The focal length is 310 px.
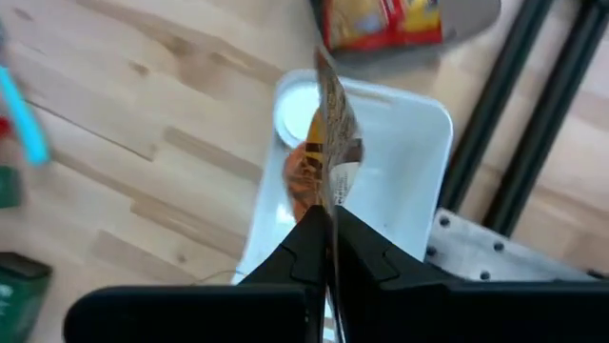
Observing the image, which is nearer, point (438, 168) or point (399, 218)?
point (438, 168)

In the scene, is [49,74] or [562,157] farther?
[49,74]

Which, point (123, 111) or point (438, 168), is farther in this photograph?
point (123, 111)

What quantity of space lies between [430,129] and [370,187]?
0.096 meters

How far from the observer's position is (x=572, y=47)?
0.296 m

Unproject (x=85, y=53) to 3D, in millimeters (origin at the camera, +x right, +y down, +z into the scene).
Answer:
(-234, -124, 329)

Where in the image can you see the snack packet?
(327, 143)

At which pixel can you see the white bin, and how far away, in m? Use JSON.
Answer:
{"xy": [418, 181], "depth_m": 0.258}

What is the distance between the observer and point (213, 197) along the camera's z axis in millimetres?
321

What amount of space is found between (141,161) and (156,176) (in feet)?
0.076

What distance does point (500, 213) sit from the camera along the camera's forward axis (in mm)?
294

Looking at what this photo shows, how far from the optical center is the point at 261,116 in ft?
1.052

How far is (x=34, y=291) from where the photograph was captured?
30.8 centimetres

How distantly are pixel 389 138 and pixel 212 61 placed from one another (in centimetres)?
19.9

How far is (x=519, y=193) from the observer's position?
293 mm

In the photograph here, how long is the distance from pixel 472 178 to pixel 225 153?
0.801ft

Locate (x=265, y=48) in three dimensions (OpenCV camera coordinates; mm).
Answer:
(-40, -126, 321)

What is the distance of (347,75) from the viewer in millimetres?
316

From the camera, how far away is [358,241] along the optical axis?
7.9 centimetres
